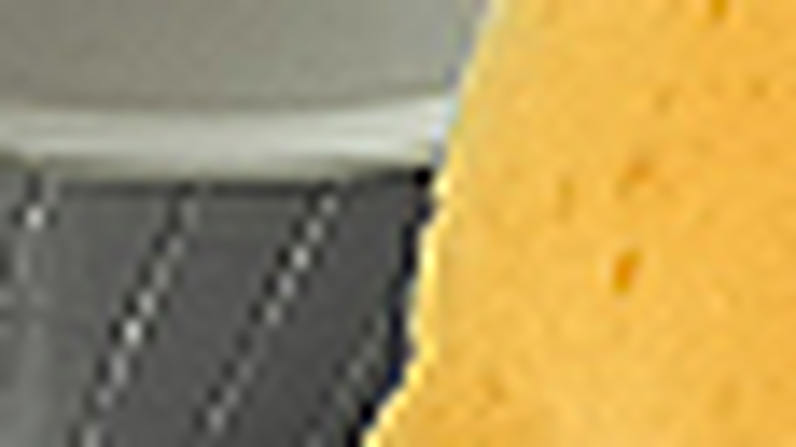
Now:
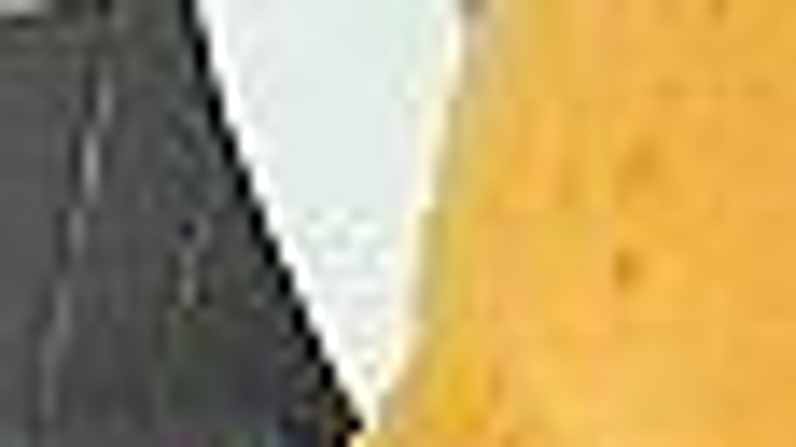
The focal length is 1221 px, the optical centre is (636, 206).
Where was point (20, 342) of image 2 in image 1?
[189, 407]
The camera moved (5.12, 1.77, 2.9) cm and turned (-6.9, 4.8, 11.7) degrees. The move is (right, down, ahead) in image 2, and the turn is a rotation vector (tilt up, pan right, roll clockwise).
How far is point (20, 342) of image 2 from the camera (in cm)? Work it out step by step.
Match in image 1: (189, 407)
Lens distortion: small
With the camera's turn undone = (189, 407) rotated by (6.9, -4.8, -11.7) degrees = (115, 361)
Disparity in x = 115 - 20 = 95 px
Pixels from centre = 115 - 636 = -521 px
Depth = (focal length · move right - pixels from centre · move ahead) / disparity = (1221 · 5.12 - (-521) · 2.9) / 95 = (6251.52 - (-1510.9)) / 95 = 7762.42 / 95 = 81.7 cm
